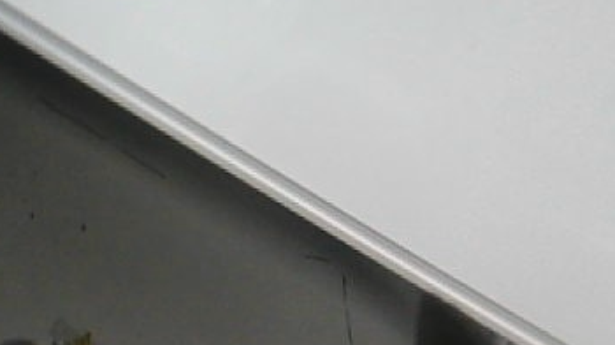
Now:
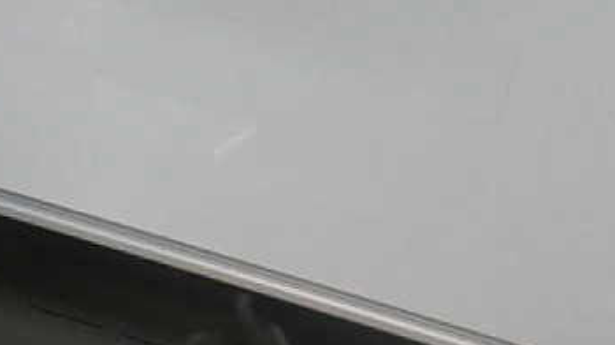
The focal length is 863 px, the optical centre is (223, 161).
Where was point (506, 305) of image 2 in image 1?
[531, 281]
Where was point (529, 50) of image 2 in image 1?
out of view
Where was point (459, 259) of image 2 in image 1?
[499, 227]
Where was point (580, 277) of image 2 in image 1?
out of view
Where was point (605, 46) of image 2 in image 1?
out of view
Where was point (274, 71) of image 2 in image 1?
out of view
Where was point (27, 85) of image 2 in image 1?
out of view
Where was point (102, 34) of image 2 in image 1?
out of view
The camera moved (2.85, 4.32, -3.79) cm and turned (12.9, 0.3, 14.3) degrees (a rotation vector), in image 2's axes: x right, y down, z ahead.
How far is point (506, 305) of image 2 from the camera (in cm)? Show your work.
Match in image 1: (531, 281)
Lens distortion: small
Corrected for the turn = (531, 281) rotated by (-12.9, -0.3, -14.3) degrees = (587, 401)
Shift in y = 401 - 305 = 96 px
Pixels from centre = 401 - 161 = 240 px
Depth = (focal length · move down - pixels from centre · move ahead) / shift = (863 · 4.32 - 240 · (-3.79)) / 96 = (3728.16 - (-909.6)) / 96 = 4637.76 / 96 = 48.3 cm
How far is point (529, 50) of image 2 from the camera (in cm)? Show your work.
Match in image 1: out of view, so can't triangulate
Depth by eye ≈ 41.6 cm
